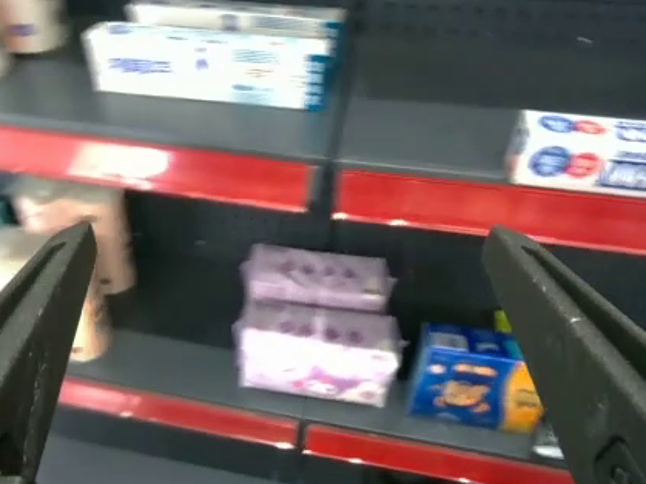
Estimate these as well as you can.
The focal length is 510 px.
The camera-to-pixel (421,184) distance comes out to 16.3 in.
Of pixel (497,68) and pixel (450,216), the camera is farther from pixel (497,68).
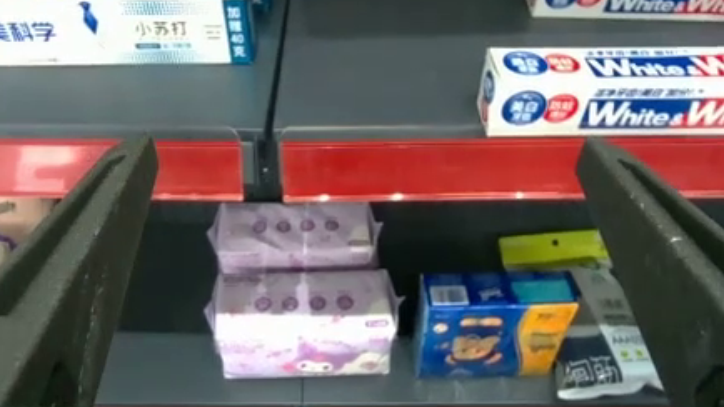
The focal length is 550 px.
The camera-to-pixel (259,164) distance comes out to 14.0 in.
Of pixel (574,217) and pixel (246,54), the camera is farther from pixel (574,217).
